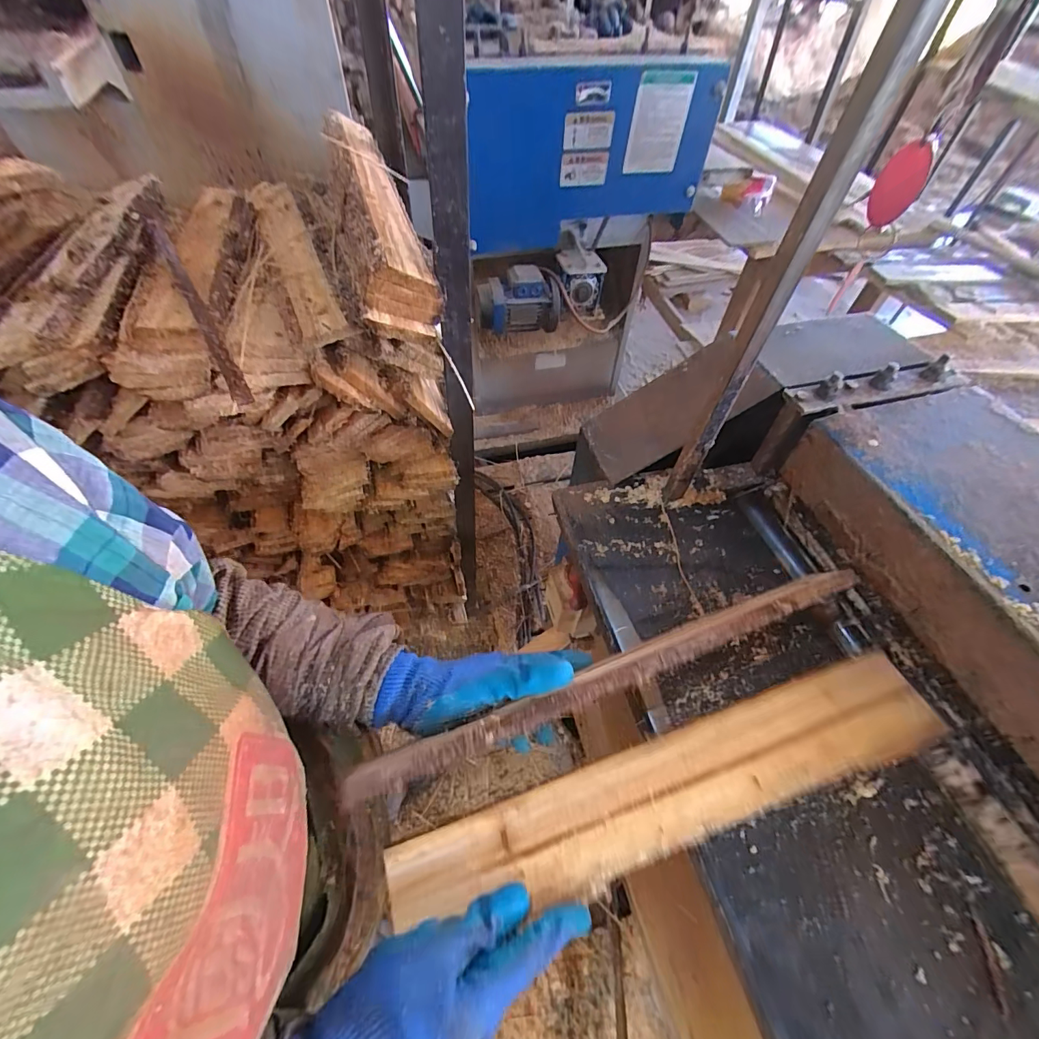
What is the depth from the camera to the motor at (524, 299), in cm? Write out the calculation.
Edge pixels: (476, 299), (561, 299)
Actual size parallel to the image plane ≈ 25.1 cm
Size in the image = 561 - 476 = 85 px
Focal length ≈ 440 px
Depth = focal length * actual size / size in the image = 440 * 25.1 / 85 = 129.9 cm
